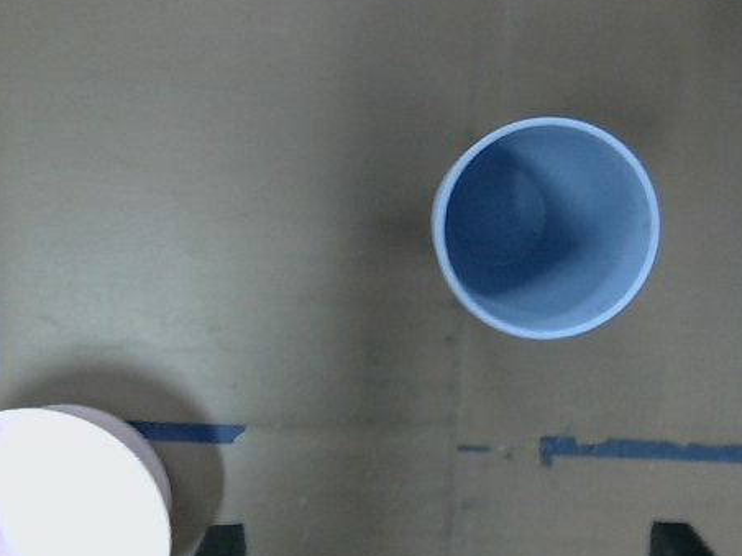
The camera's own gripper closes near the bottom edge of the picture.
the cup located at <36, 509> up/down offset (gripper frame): 3.5 inches down
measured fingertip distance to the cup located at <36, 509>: 11.9 inches
